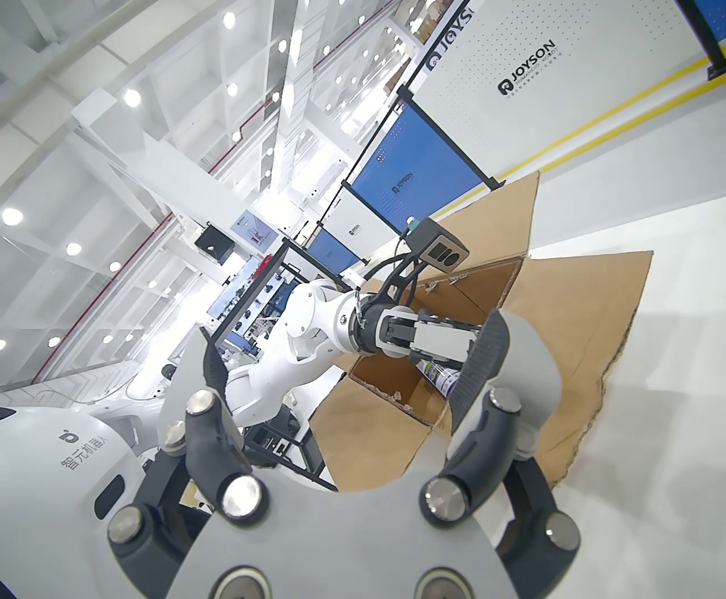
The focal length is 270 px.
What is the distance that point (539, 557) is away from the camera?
0.198ft

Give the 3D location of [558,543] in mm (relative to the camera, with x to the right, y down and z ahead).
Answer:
(48, 58, 62)

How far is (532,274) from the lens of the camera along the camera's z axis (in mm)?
323

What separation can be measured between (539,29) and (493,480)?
2329 millimetres

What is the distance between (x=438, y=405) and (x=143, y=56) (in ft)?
18.162

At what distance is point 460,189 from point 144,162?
181.11 inches

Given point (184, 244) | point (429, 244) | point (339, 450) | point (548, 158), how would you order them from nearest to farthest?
point (429, 244), point (339, 450), point (548, 158), point (184, 244)

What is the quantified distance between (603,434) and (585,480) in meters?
0.055

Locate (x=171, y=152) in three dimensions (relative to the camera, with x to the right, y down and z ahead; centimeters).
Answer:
(-293.1, -226.1, 405.0)

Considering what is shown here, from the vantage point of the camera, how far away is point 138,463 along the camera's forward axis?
351mm

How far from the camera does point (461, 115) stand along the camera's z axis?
2.064m

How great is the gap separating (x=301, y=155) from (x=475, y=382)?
722.5 centimetres

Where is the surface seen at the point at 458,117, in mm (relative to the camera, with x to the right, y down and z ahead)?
(765, -1422, 2084)

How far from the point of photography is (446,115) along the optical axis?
209.8cm

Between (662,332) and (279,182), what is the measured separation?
7035 mm

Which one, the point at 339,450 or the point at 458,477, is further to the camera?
the point at 339,450

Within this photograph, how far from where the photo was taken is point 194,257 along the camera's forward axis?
5569 mm

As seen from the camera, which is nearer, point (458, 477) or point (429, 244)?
point (458, 477)

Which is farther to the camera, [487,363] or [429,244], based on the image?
[429,244]

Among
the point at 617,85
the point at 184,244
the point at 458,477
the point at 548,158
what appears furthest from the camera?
the point at 184,244

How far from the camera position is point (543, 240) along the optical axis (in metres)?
1.502

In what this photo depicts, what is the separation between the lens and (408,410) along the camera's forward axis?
35.3cm

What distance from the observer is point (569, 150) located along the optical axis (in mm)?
1816
